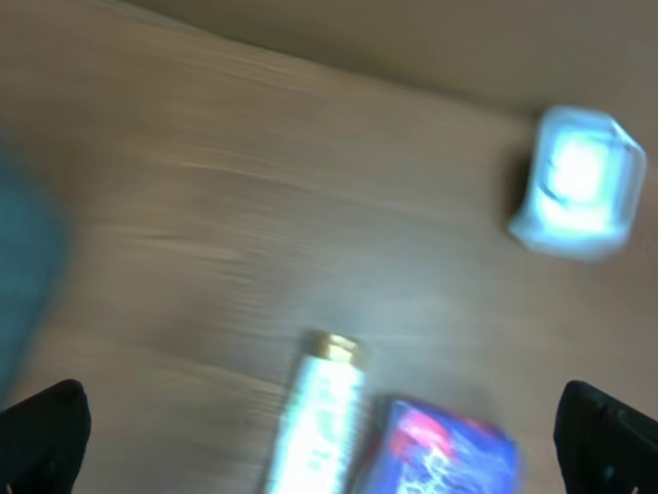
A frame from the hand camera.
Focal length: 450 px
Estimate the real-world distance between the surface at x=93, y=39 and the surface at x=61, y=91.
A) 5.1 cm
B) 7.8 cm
B)

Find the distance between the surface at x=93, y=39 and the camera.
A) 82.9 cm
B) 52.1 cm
B)

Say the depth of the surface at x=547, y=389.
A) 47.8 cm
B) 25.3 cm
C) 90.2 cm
A)

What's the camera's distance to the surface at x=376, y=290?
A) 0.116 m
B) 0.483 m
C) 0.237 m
B)

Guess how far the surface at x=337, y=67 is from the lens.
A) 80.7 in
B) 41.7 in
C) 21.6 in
C)

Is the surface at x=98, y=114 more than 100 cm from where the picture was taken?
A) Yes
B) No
B)

